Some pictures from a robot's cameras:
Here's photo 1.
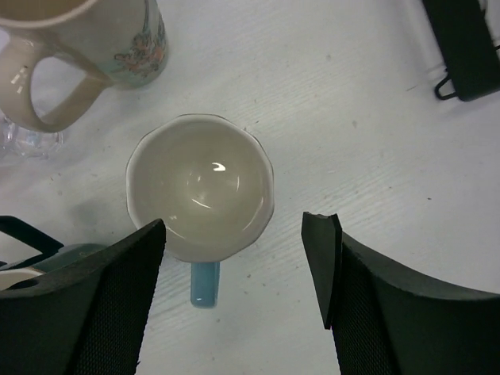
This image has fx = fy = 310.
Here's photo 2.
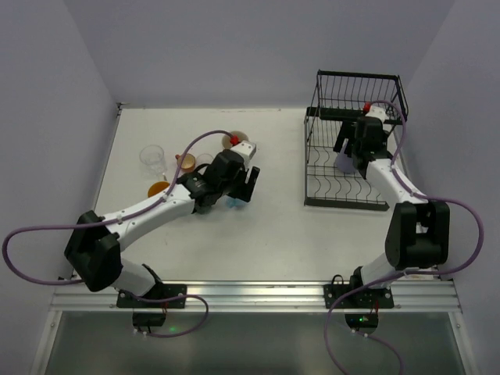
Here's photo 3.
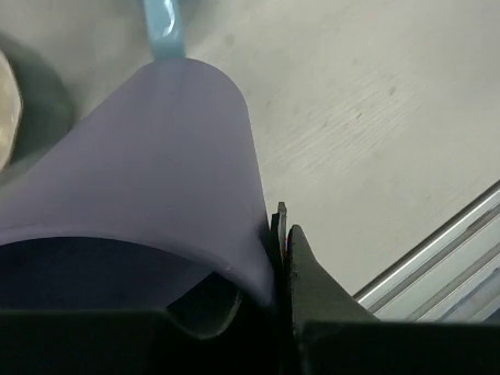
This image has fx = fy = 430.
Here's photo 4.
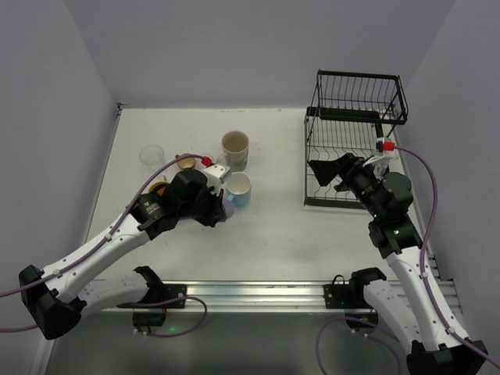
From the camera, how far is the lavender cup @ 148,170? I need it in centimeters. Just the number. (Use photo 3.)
11
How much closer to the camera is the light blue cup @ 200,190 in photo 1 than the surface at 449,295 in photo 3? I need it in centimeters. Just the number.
15
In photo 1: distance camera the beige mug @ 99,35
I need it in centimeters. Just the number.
16
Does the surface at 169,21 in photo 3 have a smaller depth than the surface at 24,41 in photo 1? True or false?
false
